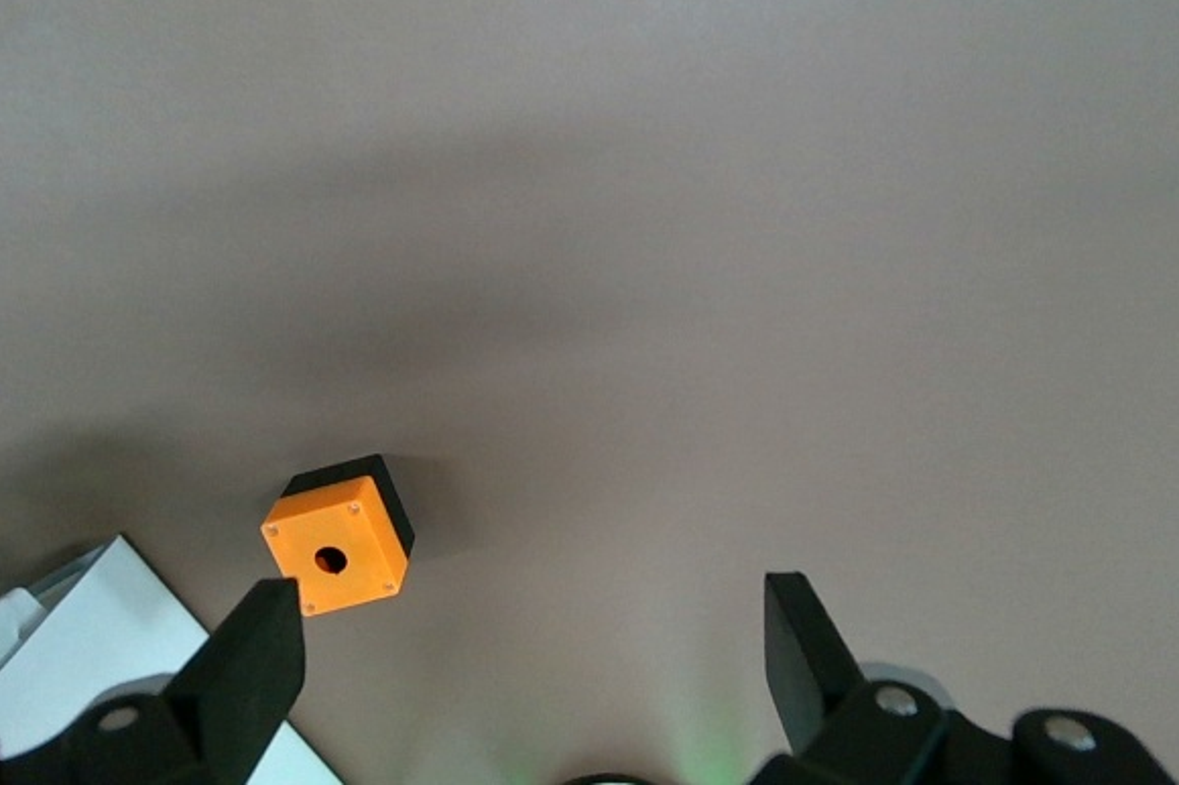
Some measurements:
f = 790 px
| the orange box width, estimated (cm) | 9.4 |
